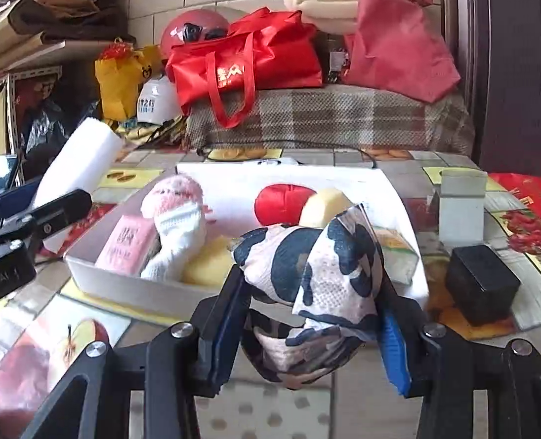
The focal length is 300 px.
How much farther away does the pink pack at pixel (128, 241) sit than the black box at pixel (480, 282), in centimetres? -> 6.5
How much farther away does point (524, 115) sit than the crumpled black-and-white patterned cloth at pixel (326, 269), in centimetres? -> 42.7
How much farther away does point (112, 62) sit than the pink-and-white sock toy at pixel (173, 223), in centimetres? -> 52.1
